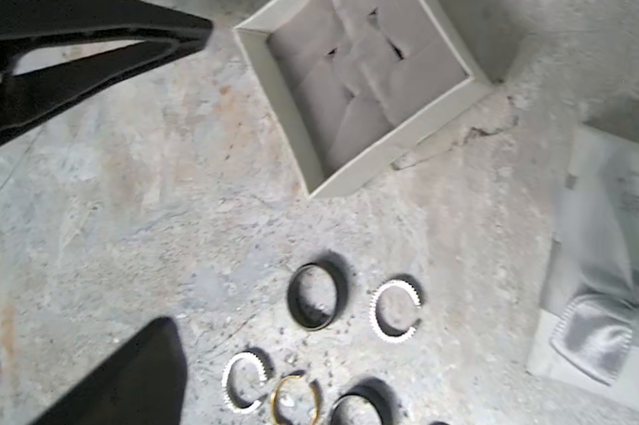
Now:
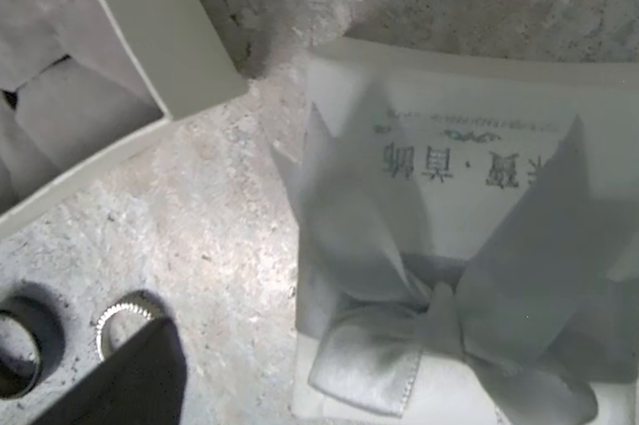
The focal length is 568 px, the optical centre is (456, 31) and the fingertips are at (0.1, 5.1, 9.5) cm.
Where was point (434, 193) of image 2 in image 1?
out of view
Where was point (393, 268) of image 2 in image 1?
[621, 271]
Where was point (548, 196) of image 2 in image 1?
out of view
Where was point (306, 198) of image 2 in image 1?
[563, 212]
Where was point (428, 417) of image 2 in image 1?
[628, 391]
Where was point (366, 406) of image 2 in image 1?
[587, 370]
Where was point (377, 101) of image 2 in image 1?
[621, 161]
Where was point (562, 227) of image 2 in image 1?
out of view
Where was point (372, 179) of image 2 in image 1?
[612, 211]
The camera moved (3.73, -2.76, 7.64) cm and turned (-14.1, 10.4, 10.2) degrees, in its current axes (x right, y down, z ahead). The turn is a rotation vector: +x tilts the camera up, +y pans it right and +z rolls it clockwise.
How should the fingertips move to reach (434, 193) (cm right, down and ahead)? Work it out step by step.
In image 1: out of view, so can't triangulate
Depth by eye ≈ 11.8 cm
Right of the camera ≈ -0.5 cm
Down from the camera ≈ 3.2 cm
Offset = (right, down, depth) - fingertips = (-0.5, 3.2, 11.8) - (0.1, 5.1, 9.5) = (-0.6, -1.9, 2.3) cm
Would closing now pinch that exact spot? no
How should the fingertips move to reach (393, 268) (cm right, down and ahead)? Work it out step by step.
In image 1: (621, 271)
Lens distortion: small
Without the rotation = (621, 271) rotated by (14.1, -10.4, -10.2) degrees = (531, 93)
Parallax in y = 93 - 268 = -175 px
Pixels from centre = 93 - 31 = 62 px
Depth = (focal length · move down - pixels from centre · move ahead) / parallax = (568 · (-2.76) - 62 · 7.64) / (-175) = (-1567.68 - 473.68) / (-175) = -2041.36 / (-175) = 11.7 cm
Right of the camera ≈ -1.3 cm
Down from the camera ≈ 4.6 cm
Offset = (right, down, depth) - fingertips = (-1.3, 4.6, 11.7) - (0.1, 5.1, 9.5) = (-1.4, -0.5, 2.2) cm
Would closing now pinch that exact spot? no
